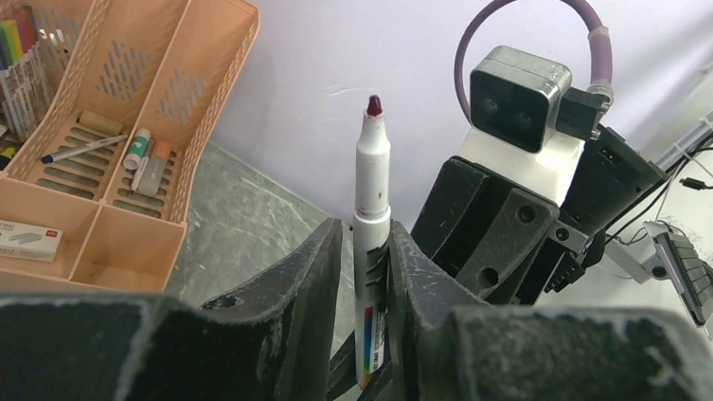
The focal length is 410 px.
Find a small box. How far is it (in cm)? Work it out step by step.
Pixel: (17, 240)
Endpoints: (18, 257), (23, 224)
Apparent size = √((23 - 18)² + (257 - 224)²) = 33 px
Physical size ≈ 3.1 cm
Depth = focal length · physical size / apparent size = 410 · 3.1 / 33 = 38.5 cm
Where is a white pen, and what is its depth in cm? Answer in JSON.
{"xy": [371, 213], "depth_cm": 12.2}
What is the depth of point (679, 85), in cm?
76.9
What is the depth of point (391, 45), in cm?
70.2
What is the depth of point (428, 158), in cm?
79.1
